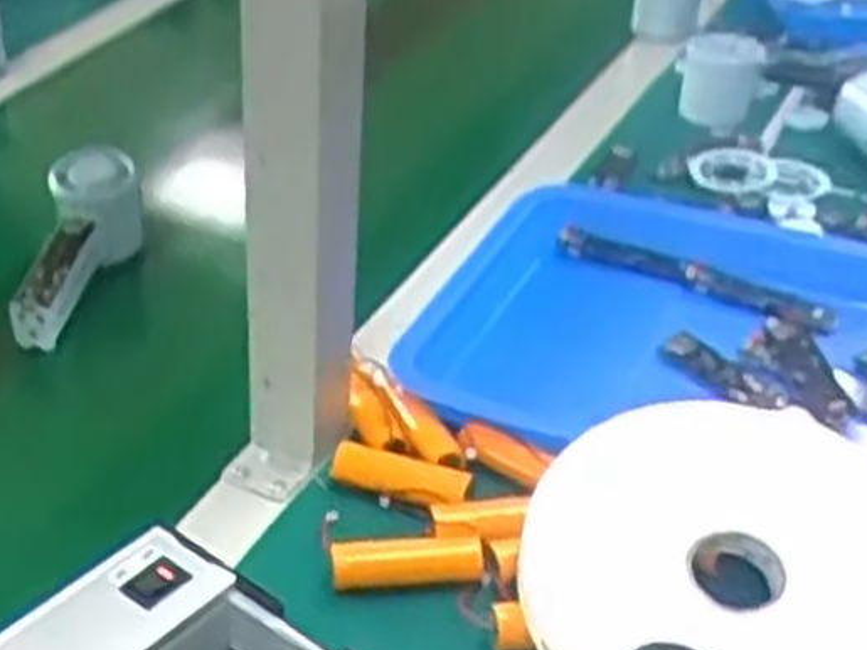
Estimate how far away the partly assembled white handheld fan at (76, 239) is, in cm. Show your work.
Endpoints: (110, 145), (47, 352)
Actual size: about 13.6 cm
Size in the image = sqrt((110 - 47)^2 + (352 - 145)^2) = 216 px
Focal length: about 1330 px
Depth = focal length * actual size / size in the image = 1330 * 13.6 / 216 = 83.7 cm
